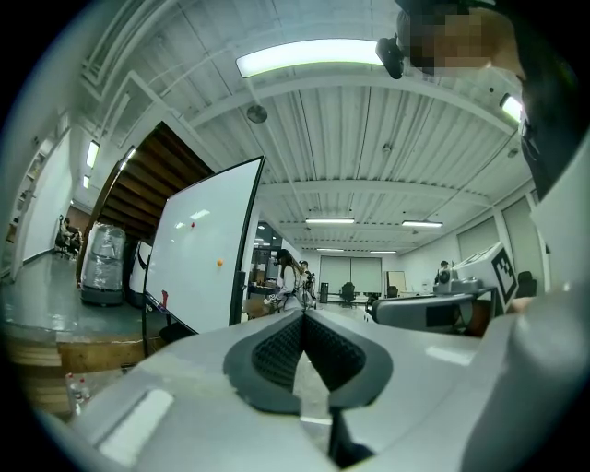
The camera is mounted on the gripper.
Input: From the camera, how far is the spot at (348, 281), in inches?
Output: 187.6 in
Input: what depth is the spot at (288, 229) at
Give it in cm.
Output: 411.6 cm
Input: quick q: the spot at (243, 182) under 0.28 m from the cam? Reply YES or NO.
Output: NO
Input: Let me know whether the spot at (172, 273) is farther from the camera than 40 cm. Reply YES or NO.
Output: YES
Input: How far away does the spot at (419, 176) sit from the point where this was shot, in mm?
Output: 1812 mm
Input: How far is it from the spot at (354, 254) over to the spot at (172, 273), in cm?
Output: 499.0 cm
